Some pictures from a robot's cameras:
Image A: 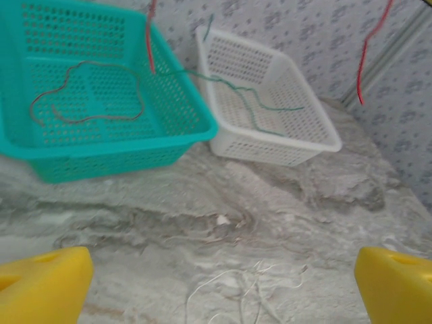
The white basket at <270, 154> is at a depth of 49.0 cm.
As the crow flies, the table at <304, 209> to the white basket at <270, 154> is 12.3 cm.
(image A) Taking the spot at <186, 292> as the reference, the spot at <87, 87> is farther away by 15.7 cm.
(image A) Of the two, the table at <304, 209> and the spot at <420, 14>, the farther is the spot at <420, 14>.
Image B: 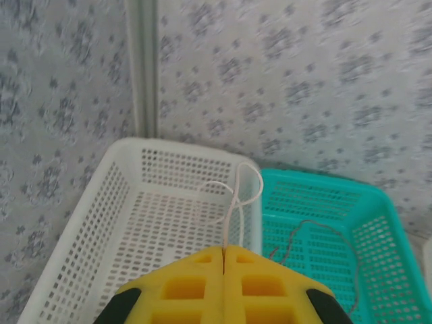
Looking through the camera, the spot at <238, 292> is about 6.2 cm away.
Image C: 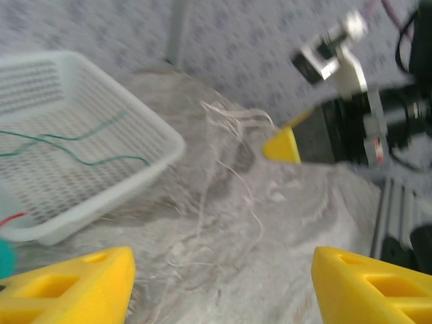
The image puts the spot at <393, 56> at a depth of 56.6 cm.
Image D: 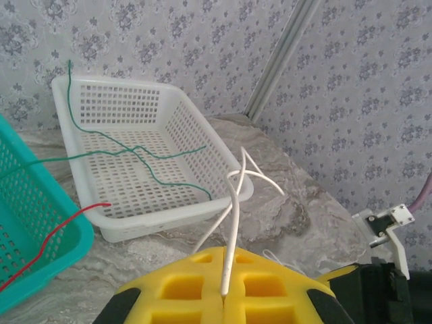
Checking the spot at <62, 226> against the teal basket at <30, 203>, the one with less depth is the spot at <62, 226>.
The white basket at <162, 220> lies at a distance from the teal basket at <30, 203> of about 16.8 cm.
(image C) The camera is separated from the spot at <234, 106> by 73.8 cm.
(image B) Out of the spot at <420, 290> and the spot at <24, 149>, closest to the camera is the spot at <24, 149>.
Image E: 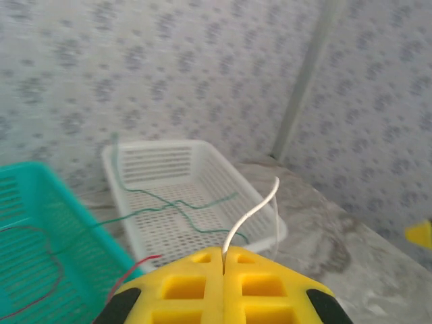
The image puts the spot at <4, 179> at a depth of 44.3 cm.
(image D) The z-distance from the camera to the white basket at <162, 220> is 33.1 cm.
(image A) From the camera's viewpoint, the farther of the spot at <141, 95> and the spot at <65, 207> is the spot at <141, 95>.
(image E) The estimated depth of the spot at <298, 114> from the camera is 89.1 cm.
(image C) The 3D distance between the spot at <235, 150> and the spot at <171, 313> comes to 36.2 cm.
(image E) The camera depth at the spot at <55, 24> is 41.0 cm.
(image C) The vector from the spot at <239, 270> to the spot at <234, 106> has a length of 46.0 cm.
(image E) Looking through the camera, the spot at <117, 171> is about 58.5 cm away.
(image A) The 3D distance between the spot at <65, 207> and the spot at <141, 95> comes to 26.9 cm.
